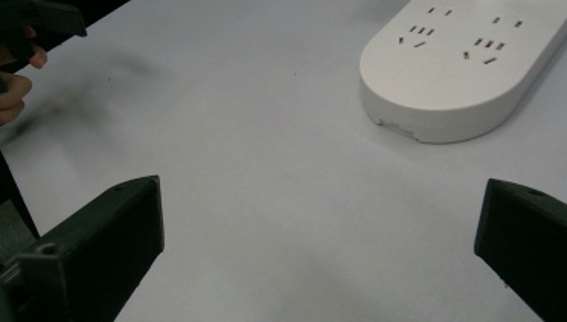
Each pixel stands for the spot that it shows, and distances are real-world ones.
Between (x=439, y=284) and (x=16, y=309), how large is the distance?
15.9 cm

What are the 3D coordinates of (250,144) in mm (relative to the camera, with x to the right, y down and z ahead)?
(-24, -13, 249)

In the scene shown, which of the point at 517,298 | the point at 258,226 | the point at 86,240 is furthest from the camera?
the point at 258,226

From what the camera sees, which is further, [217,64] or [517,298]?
[217,64]

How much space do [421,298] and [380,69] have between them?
0.446 feet

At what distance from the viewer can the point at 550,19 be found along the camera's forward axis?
0.646 feet

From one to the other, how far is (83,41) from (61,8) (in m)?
0.21

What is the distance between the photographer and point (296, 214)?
20.1cm

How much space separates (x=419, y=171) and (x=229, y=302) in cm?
13.1

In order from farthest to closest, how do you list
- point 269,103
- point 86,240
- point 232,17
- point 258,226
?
point 232,17 > point 269,103 > point 258,226 > point 86,240

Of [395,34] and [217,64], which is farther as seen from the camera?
[217,64]

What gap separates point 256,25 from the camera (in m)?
0.35

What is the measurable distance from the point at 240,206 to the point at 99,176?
0.462ft

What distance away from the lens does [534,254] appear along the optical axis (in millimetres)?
74

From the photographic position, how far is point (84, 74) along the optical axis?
0.40 m

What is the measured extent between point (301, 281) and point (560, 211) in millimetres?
127

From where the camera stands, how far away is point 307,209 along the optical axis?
0.658ft

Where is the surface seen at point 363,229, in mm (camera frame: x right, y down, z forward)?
(44, 38, 182)

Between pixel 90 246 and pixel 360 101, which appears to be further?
pixel 360 101

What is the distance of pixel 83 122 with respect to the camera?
0.34 meters

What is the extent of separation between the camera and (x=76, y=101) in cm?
36.9

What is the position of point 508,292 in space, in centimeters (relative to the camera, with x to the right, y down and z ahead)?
(9.9, 5.8, 14.5)

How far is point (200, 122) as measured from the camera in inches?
11.10
